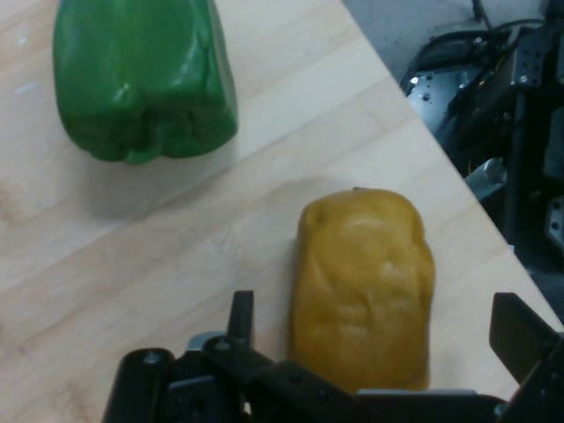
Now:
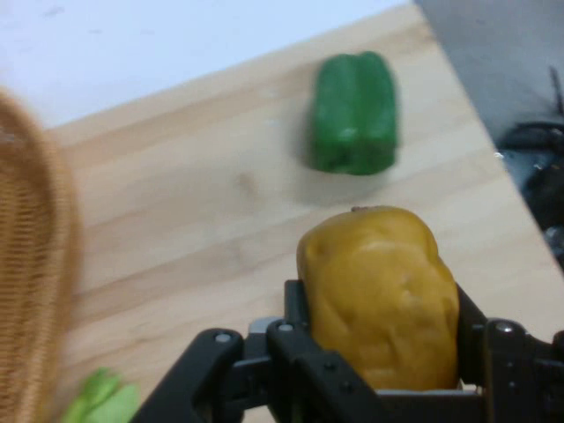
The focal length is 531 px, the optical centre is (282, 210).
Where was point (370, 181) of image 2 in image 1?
[207, 164]
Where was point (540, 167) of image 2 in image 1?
[465, 87]
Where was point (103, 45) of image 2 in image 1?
out of view
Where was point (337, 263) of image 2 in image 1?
moved
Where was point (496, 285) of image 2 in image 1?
hidden
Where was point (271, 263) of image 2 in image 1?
[55, 335]
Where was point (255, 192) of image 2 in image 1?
[10, 214]
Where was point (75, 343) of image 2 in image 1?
out of view
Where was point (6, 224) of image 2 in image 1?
out of view
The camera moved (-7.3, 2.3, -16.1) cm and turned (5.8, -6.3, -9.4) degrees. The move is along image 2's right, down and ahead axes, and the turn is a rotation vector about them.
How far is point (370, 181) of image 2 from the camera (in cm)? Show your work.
Match in image 1: (207, 164)
Lens distortion: small
Without the rotation = (207, 164) rotated by (-5.8, 6.3, 9.4) degrees = (270, 211)
Disparity in x = 270 - 370 = -100 px
Pixels from centre = 270 - 282 = -12 px
Depth = (focal length * move right - pixels from centre * move ahead) / disparity = (531 * (-7.3) - (-12) * (-16.1)) / (-100) = (-3876.3 - 193.2) / (-100) = -4069.5 / (-100) = 40.7 cm
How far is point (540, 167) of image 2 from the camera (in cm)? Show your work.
Match in image 1: (465, 87)
Lens distortion: small
Without the rotation = (465, 87) rotated by (-5.8, 6.3, 9.4) degrees = (544, 175)
Disparity in y = 175 - 167 = 8 px, too small to triangulate
Depth by eye: about 84.0 cm
